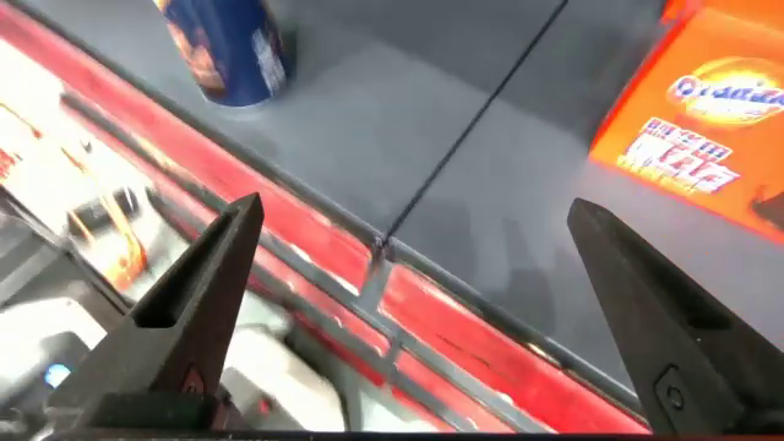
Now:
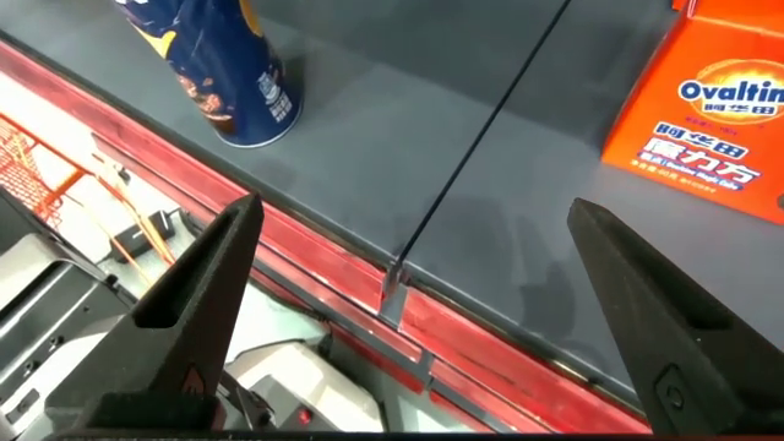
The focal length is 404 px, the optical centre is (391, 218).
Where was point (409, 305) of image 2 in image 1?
[392, 285]
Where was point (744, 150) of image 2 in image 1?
[728, 150]
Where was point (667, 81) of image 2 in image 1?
[664, 76]
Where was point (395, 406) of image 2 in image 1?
[356, 399]
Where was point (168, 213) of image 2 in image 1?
[133, 190]
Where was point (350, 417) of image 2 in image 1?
[312, 409]
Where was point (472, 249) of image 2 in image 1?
[459, 231]
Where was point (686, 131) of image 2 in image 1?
[676, 129]
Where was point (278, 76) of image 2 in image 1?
[275, 42]
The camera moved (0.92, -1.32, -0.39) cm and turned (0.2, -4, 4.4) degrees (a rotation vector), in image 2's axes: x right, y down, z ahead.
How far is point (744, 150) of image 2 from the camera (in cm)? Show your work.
In image 1: (728, 150)
Lens distortion: small
Corrected for the turn = (728, 150) rotated by (-0.2, 4, -4.4) degrees = (772, 119)
Disparity in y = 119 - 150 = -31 px
Pixels from centre = 119 - 218 = -99 px
Depth = (focal length * move down - pixels from centre * move ahead) / disparity = (404 * (-1.32) - (-99) * (-0.39)) / (-31) = (-533.28 - 38.61) / (-31) = -571.89 / (-31) = 18.4 cm
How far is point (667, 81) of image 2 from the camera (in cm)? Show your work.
In image 1: (664, 76)
Lens distortion: small
Corrected for the turn = (664, 76) rotated by (-0.2, 4, -4.4) degrees = (694, 48)
Disparity in y = 48 - 81 = -33 px
Pixels from centre = 48 - 218 = -170 px
Depth = (focal length * move down - pixels from centre * move ahead) / disparity = (404 * (-1.32) - (-170) * (-0.39)) / (-33) = (-533.28 - 66.3) / (-33) = -599.58 / (-33) = 18.2 cm
